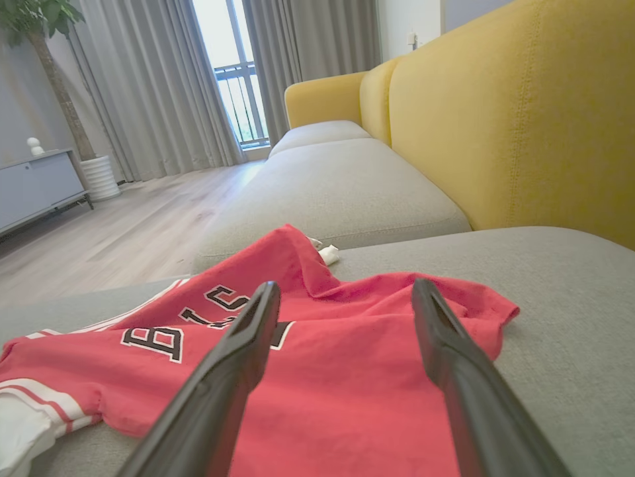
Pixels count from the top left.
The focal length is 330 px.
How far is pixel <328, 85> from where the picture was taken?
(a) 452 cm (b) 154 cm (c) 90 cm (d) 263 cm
(d)
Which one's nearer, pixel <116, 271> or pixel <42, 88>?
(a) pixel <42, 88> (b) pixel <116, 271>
(b)
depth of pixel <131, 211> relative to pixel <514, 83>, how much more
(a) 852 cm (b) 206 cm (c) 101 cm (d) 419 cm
(b)
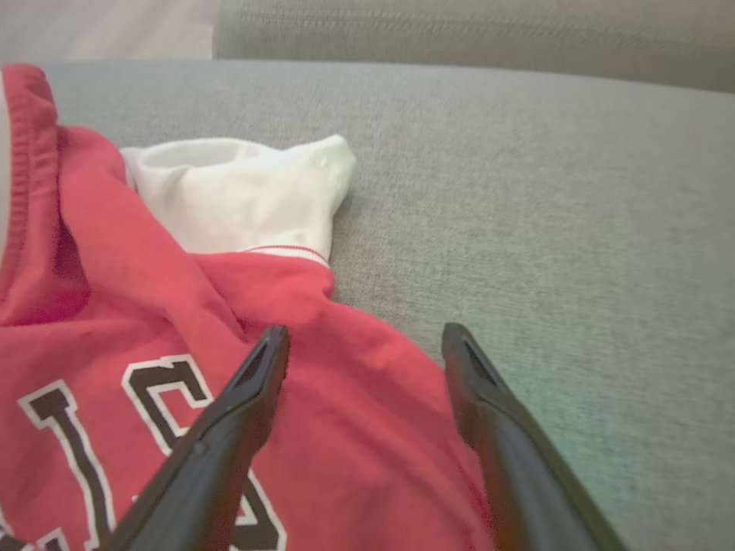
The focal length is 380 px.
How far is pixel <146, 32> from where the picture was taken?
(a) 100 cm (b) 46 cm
(a)
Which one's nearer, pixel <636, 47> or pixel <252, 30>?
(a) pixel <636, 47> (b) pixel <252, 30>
(a)
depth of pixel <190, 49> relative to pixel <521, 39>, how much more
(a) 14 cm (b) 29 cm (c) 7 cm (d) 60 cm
(d)
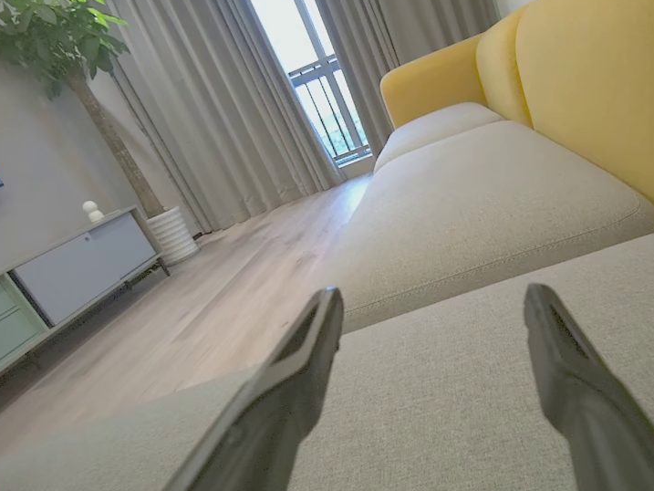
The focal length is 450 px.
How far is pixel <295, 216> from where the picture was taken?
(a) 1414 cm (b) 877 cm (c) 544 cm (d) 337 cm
(d)
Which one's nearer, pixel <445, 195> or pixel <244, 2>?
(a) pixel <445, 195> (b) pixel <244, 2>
(a)
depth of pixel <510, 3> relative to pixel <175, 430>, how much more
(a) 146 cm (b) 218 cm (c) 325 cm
(b)
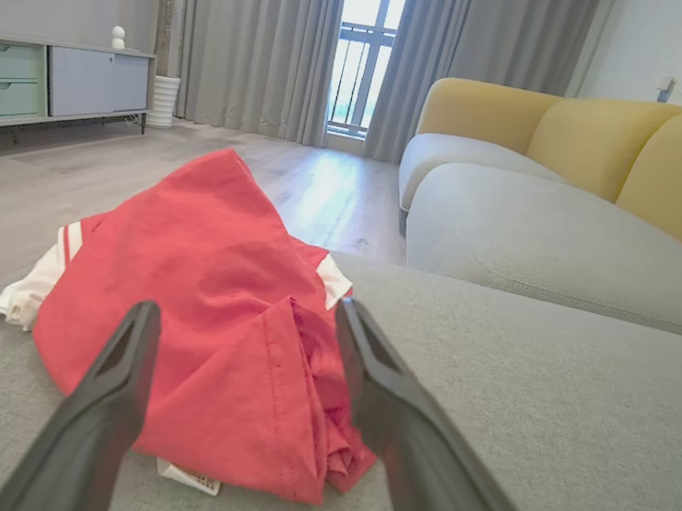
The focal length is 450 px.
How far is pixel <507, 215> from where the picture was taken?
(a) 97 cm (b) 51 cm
(a)
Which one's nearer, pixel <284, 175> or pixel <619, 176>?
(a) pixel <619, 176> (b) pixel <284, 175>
(a)
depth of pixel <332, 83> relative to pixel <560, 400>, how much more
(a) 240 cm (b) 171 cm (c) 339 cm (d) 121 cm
(c)
